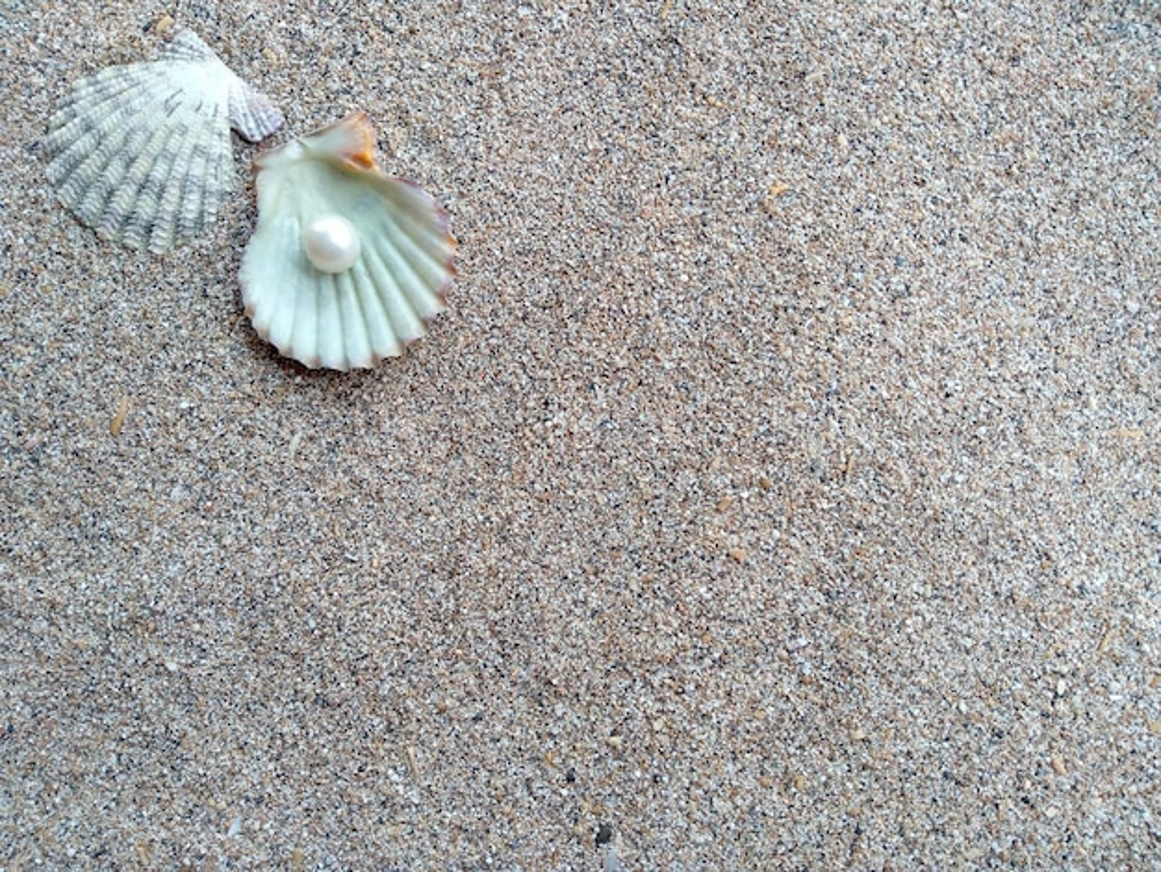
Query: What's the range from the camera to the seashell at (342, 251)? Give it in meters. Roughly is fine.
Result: 0.23
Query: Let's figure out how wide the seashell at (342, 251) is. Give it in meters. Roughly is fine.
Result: 0.03
